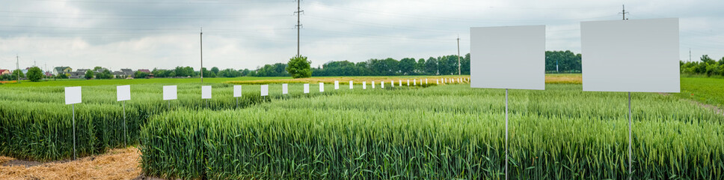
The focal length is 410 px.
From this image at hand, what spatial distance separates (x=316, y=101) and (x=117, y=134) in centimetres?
446

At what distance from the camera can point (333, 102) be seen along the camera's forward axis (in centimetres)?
1063

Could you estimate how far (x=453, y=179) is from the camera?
3998 millimetres

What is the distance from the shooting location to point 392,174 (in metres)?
4.30

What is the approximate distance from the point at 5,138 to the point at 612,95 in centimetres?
1721

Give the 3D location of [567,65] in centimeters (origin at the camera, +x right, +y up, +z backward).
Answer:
(3066, 363, -6172)

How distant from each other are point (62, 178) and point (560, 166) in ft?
22.3

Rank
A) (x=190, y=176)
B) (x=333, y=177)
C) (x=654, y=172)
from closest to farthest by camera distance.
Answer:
(x=654, y=172), (x=333, y=177), (x=190, y=176)

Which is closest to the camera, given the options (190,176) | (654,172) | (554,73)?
(654,172)

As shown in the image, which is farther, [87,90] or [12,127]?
[87,90]

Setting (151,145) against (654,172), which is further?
(151,145)

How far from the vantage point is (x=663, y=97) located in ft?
46.8

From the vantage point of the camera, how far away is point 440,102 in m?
10.4

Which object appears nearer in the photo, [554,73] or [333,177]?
[333,177]

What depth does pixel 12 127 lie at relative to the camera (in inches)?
330

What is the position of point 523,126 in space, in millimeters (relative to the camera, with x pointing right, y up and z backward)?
(1891, -425, -4848)

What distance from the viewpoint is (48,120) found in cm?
786

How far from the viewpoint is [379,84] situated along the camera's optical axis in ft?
111

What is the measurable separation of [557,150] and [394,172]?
157 cm

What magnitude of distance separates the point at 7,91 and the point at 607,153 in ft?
88.4

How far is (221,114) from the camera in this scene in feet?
19.6

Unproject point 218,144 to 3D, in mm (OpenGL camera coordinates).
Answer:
(-1813, -686, -5230)

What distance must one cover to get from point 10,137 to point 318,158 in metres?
7.71
